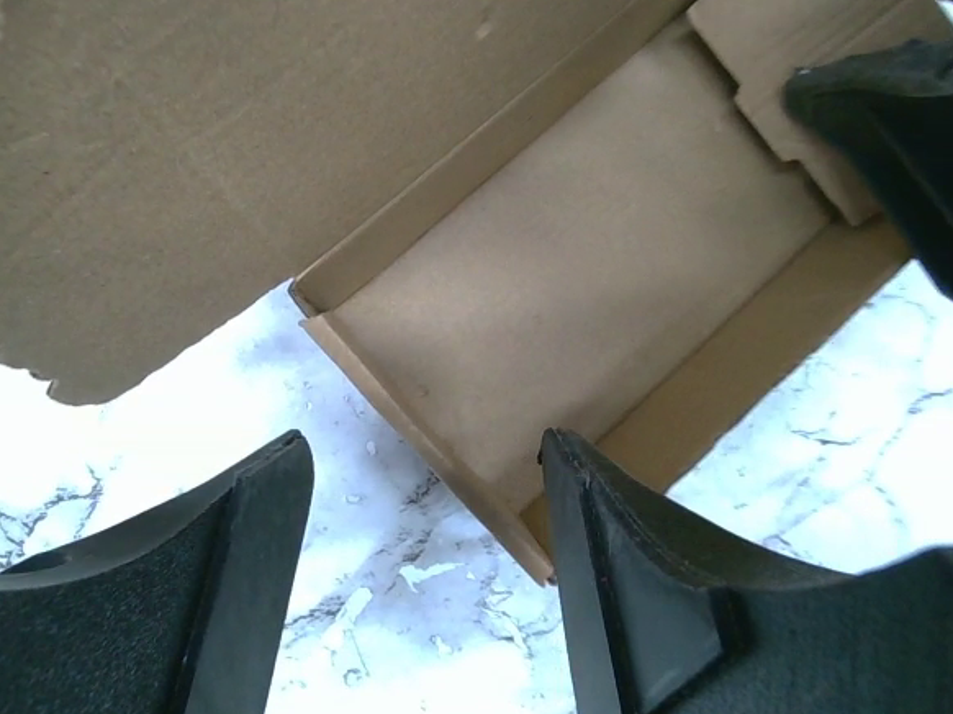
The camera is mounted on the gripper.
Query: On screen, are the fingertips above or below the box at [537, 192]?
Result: below
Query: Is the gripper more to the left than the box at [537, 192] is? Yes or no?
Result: yes
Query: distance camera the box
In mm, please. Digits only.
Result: 208
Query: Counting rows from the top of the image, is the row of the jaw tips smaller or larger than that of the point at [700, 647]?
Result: smaller
